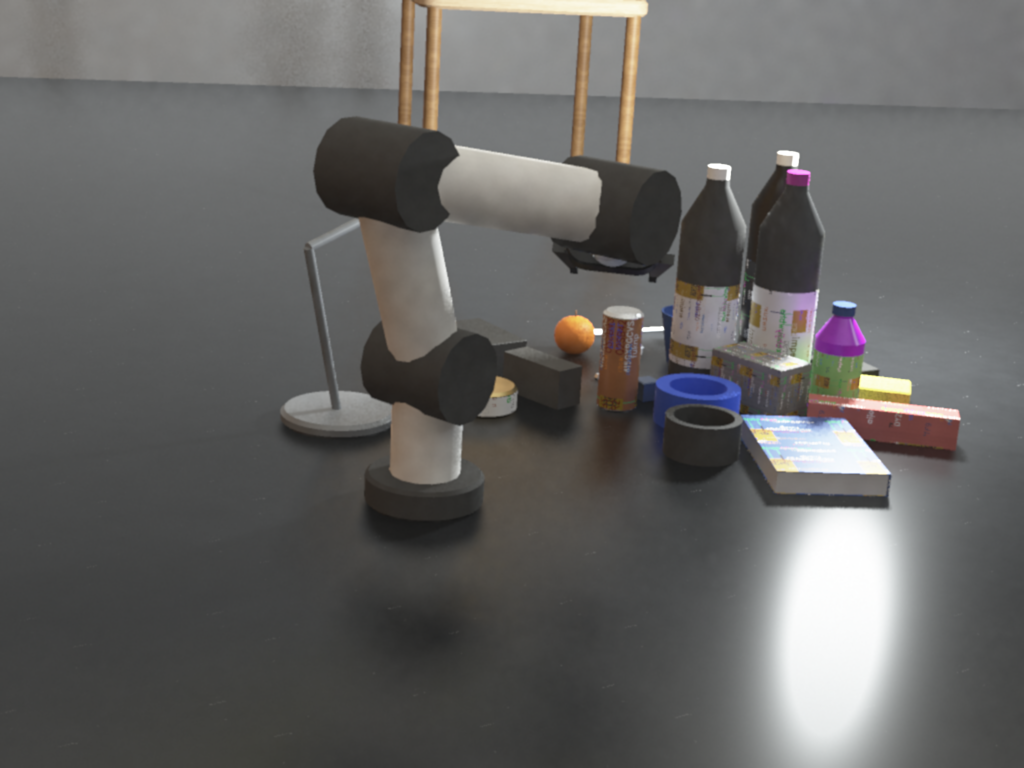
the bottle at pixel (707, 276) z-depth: 2.11 meters
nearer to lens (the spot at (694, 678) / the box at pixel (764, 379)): the spot at (694, 678)
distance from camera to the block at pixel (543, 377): 2.08 meters
